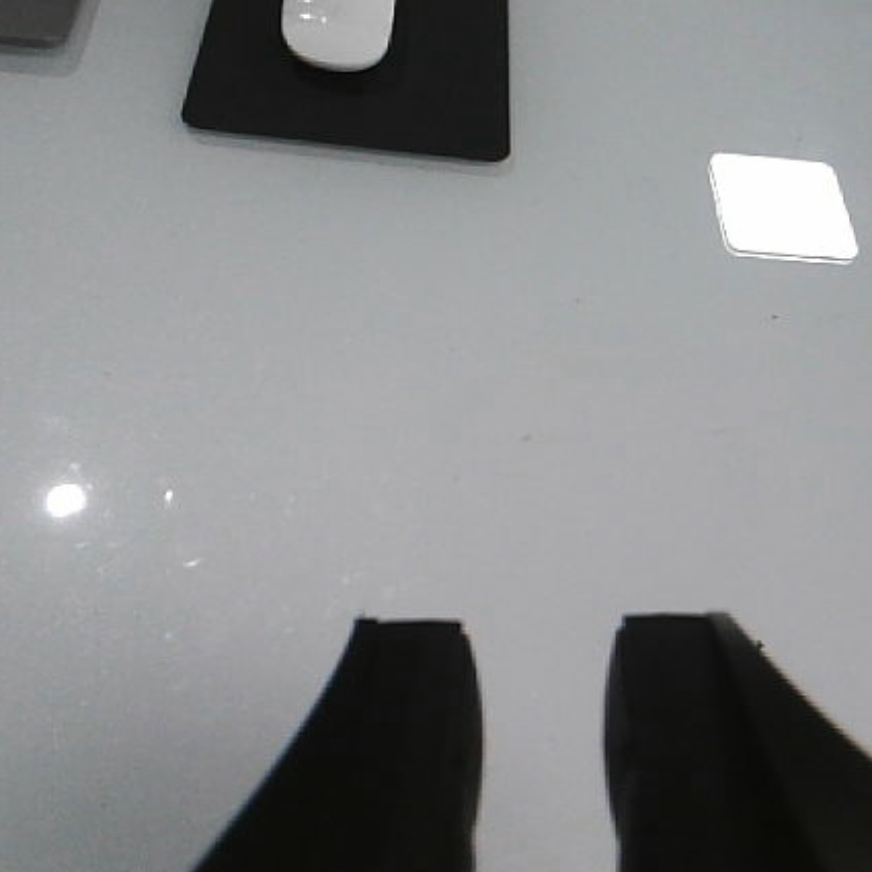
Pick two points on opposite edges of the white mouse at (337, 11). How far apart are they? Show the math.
Actual span: about 5.7 cm
Edges: (284, 11), (392, 11)
Span in the image = 392 - 284 = 108 px
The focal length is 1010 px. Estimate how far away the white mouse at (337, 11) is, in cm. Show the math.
Distance from the camera = focal length * actual span / span in the image = 1010 * 5.7 / 108 = 53.3 cm
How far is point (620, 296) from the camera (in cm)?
48.0
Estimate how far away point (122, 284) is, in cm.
43.8
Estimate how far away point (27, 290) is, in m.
0.428
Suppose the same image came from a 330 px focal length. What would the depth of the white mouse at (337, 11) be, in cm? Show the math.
Distance from the camera = focal length * actual span / span in the image = 330 * 5.7 / 108 = 17.4 cm
